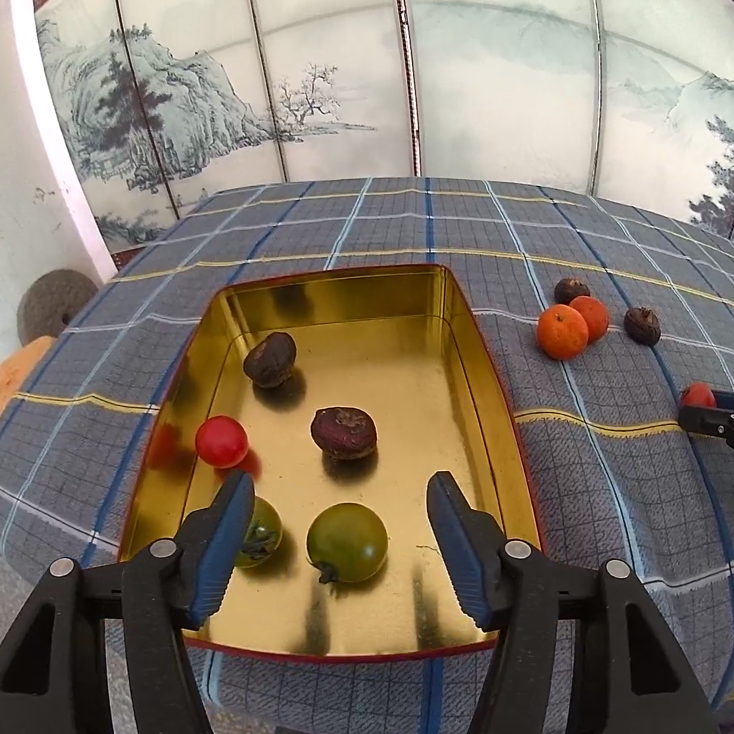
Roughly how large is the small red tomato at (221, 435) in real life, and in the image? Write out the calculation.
Physical size: about 3.0 cm
Endpoints: (221, 415), (221, 468)
Apparent size = 468 - 415 = 53 px
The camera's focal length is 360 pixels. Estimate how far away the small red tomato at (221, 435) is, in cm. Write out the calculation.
Distance = focal length * physical size / apparent size = 360 * 3.0 / 53 = 20.4 cm
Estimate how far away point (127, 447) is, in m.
0.231
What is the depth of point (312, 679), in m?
0.124
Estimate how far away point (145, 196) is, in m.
1.200
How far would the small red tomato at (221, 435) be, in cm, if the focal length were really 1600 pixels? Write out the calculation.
Distance = focal length * physical size / apparent size = 1600 * 3.0 / 53 = 90.6 cm
